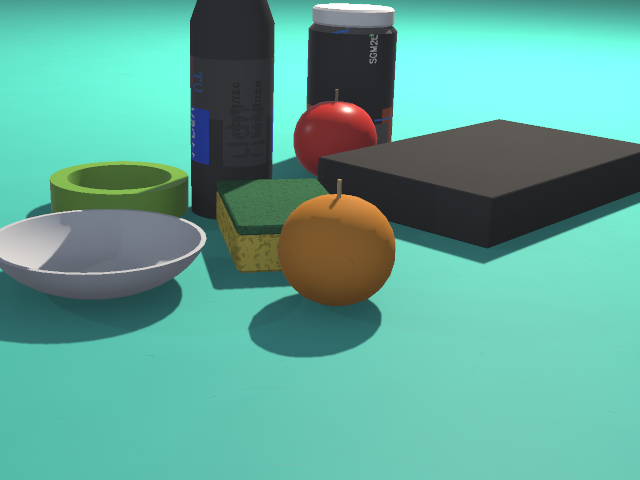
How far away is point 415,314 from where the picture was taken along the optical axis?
55.3 centimetres

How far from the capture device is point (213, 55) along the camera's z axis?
681mm

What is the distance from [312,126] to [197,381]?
38.2 cm

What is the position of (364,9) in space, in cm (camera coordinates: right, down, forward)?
(3.9, -20.0, 85.8)

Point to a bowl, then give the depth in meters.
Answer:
(98, 251), 0.620 meters

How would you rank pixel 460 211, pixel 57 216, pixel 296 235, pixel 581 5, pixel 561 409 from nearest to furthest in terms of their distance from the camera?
pixel 561 409
pixel 296 235
pixel 57 216
pixel 460 211
pixel 581 5

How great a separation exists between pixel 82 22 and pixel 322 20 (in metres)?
1.29

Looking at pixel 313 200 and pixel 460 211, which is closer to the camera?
pixel 313 200

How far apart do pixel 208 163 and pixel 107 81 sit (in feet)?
2.14

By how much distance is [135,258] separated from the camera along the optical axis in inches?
24.19

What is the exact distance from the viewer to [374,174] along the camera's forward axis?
2.379ft

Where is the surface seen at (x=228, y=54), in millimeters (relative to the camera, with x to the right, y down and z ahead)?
(-63, -127, 679)

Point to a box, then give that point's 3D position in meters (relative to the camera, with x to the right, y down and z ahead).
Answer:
(486, 178), at (0.120, -0.044, 0.711)

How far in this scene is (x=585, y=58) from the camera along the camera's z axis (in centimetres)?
170.9

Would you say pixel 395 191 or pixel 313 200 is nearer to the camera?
pixel 313 200

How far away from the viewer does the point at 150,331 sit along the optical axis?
51.8 centimetres

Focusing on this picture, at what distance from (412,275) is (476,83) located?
830 millimetres

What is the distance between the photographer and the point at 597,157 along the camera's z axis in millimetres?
789

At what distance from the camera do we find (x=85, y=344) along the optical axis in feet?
1.64
